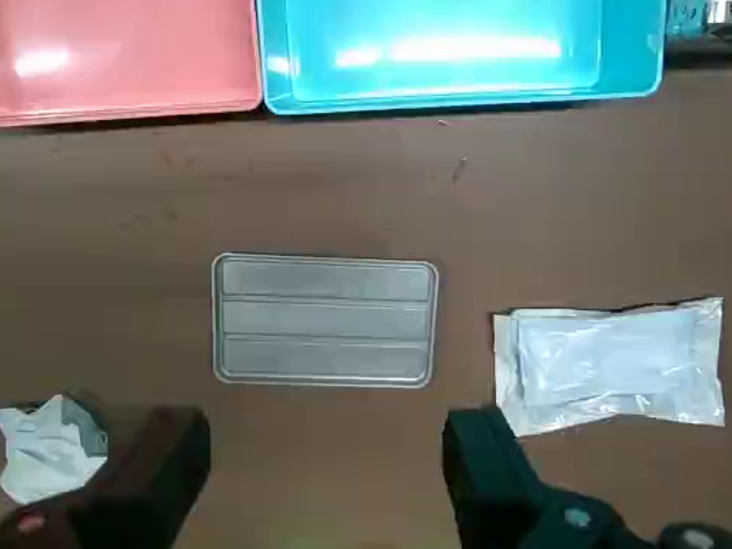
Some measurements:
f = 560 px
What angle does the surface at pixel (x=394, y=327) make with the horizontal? 1°
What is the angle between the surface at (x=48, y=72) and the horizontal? 0°
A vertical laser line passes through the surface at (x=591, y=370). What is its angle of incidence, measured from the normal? 7°
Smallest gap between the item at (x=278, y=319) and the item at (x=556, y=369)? 0.063 meters
